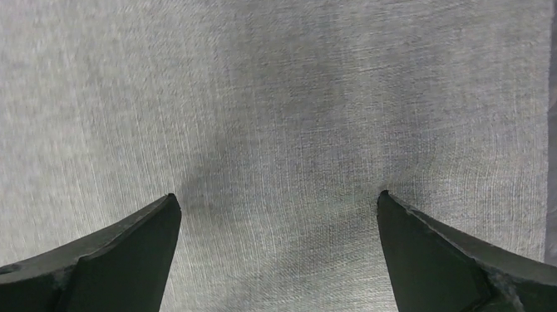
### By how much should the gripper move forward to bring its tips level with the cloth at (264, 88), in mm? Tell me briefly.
Roughly 34mm ahead of the tips.

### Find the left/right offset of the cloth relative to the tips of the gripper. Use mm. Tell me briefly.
About 5mm to the left, I think.

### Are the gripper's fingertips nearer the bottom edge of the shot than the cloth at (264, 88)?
Yes.

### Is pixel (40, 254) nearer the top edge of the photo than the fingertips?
No.

